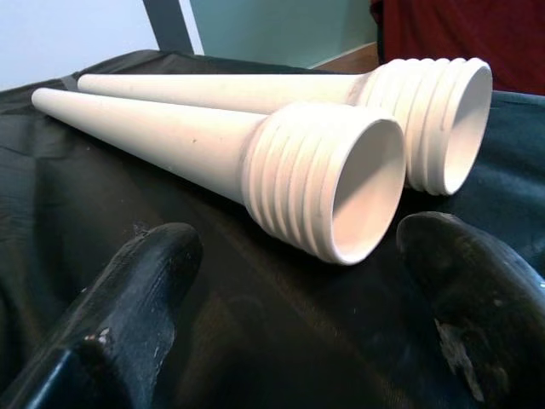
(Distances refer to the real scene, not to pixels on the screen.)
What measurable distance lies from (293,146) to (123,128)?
0.13 meters

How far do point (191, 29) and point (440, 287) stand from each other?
29.56 inches

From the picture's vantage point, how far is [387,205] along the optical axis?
4.88 inches

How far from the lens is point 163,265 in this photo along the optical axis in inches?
2.91

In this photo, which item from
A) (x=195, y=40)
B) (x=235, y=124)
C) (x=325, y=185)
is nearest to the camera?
(x=325, y=185)

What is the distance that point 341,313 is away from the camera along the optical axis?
0.366 feet

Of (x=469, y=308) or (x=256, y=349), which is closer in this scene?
(x=469, y=308)

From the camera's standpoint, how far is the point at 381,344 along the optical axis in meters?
0.10

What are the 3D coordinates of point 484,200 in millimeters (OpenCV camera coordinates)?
(84, 0, 134)

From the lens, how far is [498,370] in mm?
64

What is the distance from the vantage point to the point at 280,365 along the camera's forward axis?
103mm

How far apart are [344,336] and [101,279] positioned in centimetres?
7.3

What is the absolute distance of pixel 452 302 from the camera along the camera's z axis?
0.07 meters

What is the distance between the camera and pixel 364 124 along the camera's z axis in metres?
0.10

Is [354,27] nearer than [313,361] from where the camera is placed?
No

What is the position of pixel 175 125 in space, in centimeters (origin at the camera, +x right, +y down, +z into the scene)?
(-4.6, -3.6, 16.3)

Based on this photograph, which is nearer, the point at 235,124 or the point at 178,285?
the point at 178,285

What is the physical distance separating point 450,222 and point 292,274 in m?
0.06

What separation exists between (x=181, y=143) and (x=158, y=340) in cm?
10.2

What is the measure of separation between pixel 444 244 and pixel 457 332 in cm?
1.9

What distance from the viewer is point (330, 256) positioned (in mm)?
106

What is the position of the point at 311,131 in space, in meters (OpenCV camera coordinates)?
(0.011, -0.020, 0.099)

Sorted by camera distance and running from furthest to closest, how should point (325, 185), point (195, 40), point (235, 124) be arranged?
point (195, 40) → point (235, 124) → point (325, 185)
